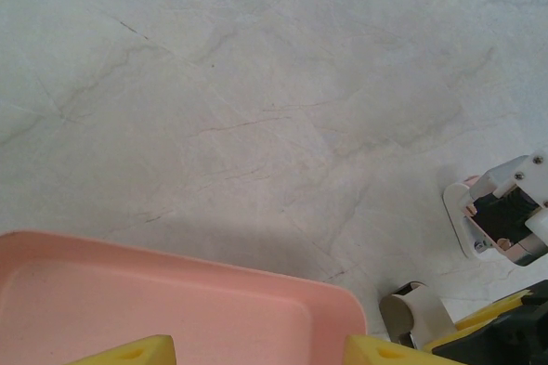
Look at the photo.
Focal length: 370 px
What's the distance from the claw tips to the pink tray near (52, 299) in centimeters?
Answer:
12.6 cm
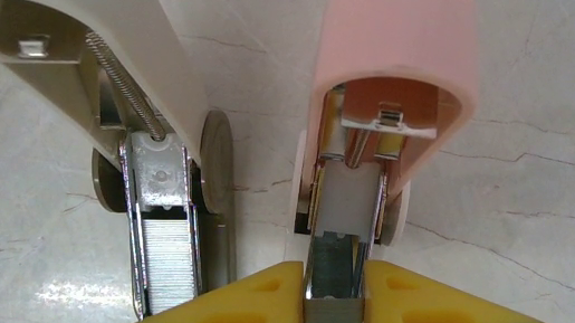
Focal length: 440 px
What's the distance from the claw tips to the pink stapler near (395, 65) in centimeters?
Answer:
6.0 cm
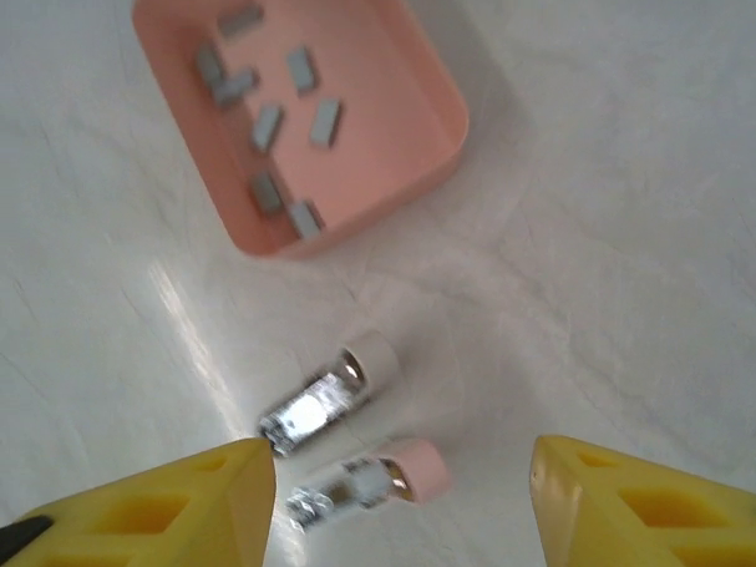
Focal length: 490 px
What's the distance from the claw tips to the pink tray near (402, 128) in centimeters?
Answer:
21.8 cm
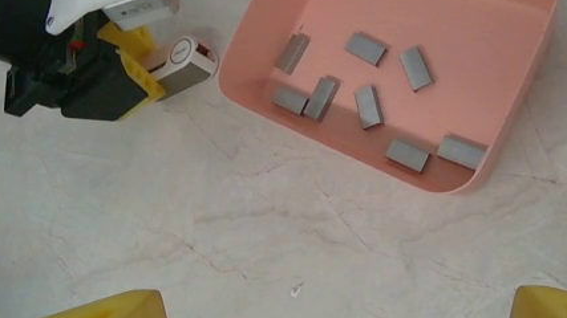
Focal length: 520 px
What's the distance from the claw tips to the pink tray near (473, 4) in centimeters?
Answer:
25.9 cm
